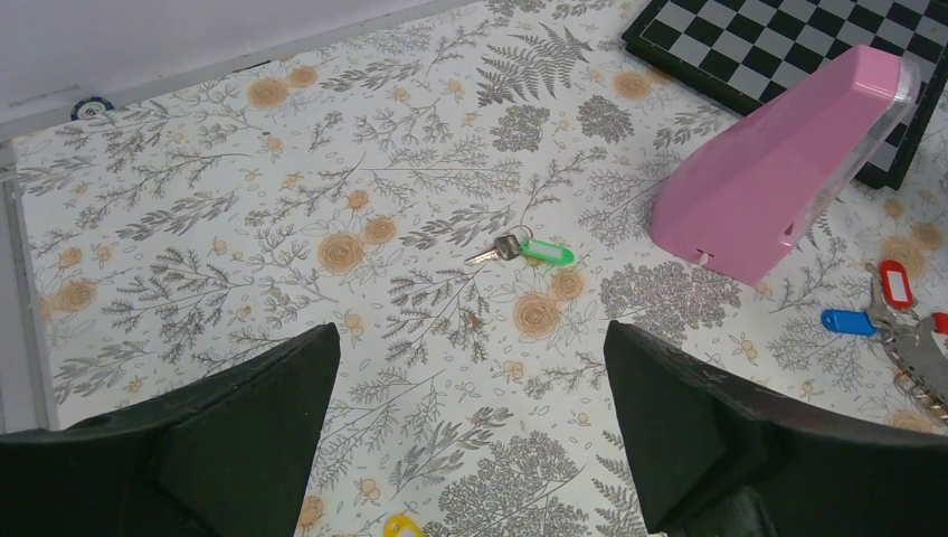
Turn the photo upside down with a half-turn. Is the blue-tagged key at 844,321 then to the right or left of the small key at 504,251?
left
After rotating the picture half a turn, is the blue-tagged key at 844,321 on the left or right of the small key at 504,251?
left
